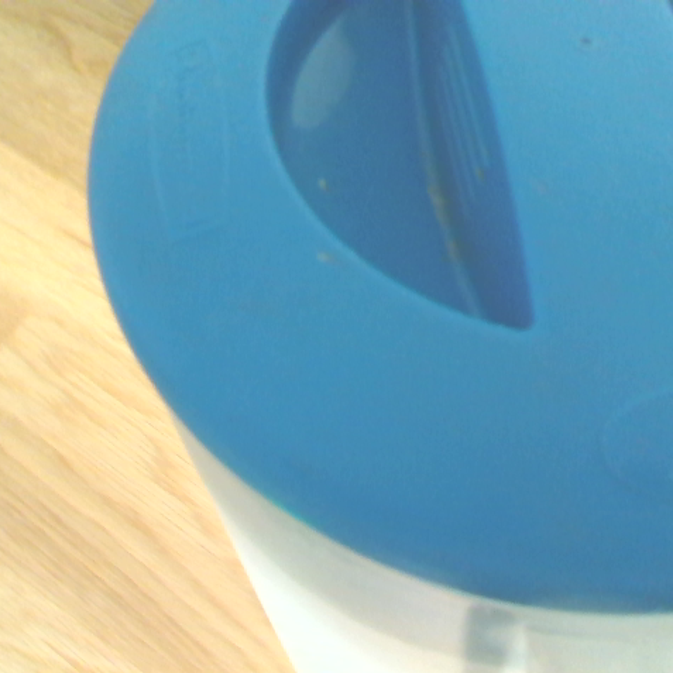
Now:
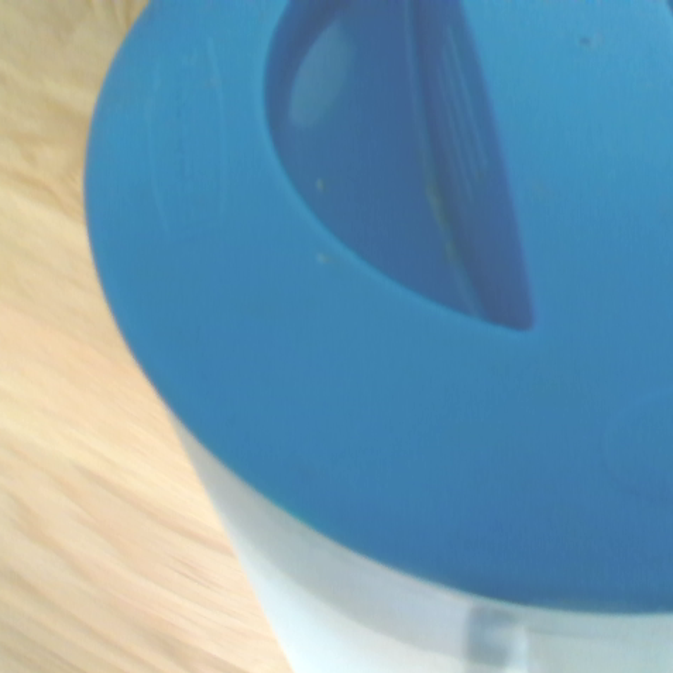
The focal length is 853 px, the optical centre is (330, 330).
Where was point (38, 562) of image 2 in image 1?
[173, 525]
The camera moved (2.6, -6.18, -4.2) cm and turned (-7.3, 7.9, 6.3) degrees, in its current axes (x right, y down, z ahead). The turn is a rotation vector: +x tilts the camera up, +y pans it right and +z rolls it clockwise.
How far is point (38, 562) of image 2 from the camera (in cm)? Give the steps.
Same point in image 1: (173, 525)
Lens distortion: small
Corrected for the turn = (173, 525) rotated by (7.3, -7.9, -6.3) degrees = (70, 441)
Shift in y = 441 - 562 = -121 px
Pixels from centre = 441 - 330 = 111 px
Depth = (focal length · move down - pixels from centre · move ahead) / shift = (853 · (-6.18) - 111 · (-4.2)) / (-121) = (-5271.54 - (-466.2)) / (-121) = -4805.34 / (-121) = 39.7 cm
